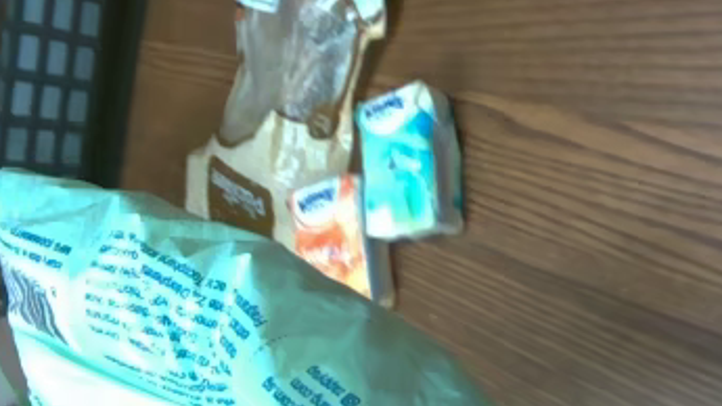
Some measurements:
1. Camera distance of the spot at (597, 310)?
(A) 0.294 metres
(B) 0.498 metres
A
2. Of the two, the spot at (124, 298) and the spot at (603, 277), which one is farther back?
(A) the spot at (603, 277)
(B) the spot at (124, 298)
A
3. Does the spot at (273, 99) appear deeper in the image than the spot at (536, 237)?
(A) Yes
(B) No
A
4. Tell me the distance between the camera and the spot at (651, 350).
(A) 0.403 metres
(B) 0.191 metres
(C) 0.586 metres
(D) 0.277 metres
D
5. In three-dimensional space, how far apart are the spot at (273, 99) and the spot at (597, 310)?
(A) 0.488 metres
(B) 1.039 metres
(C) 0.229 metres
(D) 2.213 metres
C
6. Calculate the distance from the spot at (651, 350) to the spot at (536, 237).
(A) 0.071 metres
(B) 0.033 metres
A
